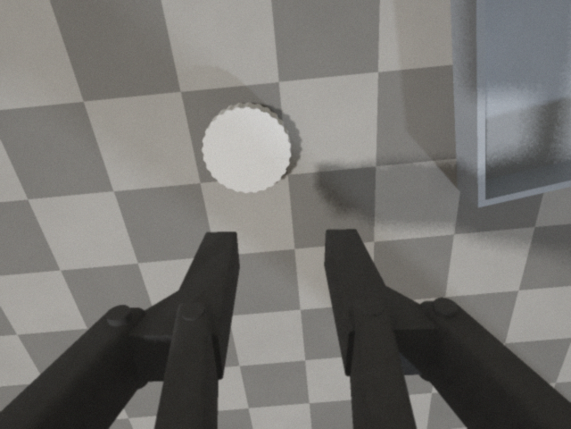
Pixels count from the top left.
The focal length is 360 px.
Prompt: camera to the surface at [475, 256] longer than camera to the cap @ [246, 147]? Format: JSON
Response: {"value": true}

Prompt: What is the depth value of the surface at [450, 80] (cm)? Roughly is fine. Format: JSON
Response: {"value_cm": 16}

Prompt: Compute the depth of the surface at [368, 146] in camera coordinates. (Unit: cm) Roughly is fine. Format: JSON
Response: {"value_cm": 18}

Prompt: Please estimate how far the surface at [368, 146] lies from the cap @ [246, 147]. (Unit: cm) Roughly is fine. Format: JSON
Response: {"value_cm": 6}

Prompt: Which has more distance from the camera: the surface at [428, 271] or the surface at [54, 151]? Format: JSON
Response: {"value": "surface at [428, 271]"}

